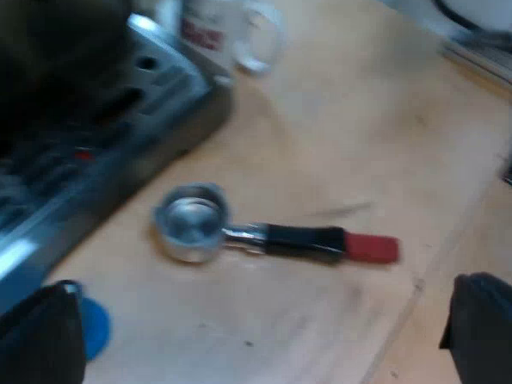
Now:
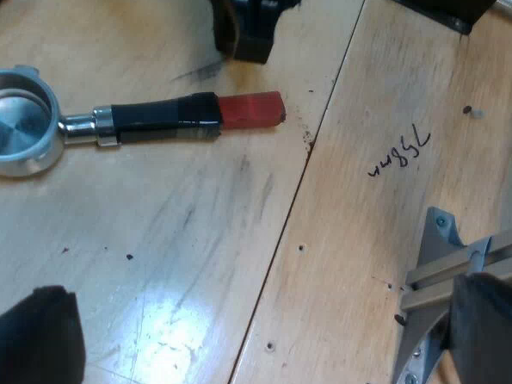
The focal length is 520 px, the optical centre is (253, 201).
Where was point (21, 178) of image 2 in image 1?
[187, 263]
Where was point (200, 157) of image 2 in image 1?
[322, 277]
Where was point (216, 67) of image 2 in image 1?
[352, 211]
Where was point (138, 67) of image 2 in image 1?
[289, 200]
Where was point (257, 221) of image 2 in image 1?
[360, 342]
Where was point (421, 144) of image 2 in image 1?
out of view
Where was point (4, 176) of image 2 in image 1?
[176, 259]
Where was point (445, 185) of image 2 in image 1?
out of view
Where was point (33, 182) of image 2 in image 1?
[193, 268]
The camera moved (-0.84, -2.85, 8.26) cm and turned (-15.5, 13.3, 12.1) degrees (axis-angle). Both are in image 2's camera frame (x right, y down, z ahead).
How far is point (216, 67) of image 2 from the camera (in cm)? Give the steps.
Match in image 1: (352, 211)
Lens distortion: small
Corrected for the turn = (352, 211) rotated by (15.5, -13.3, -12.1) degrees = (216, 60)
Shift in y = 60 - 67 = -7 px, too small to triangulate
Depth by eye ≈ 39.9 cm
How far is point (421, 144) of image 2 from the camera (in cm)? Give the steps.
Match in image 1: out of view, so can't triangulate
Depth by eye ≈ 42.0 cm
